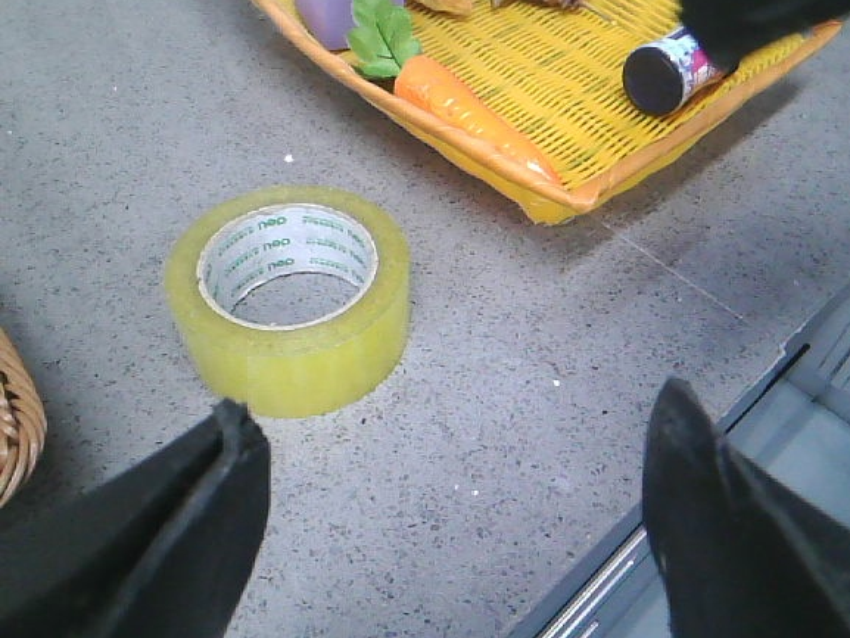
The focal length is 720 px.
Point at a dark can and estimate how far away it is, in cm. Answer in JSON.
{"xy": [671, 71], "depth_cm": 46.4}
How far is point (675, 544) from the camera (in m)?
0.102
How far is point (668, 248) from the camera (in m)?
0.424
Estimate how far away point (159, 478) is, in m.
0.083
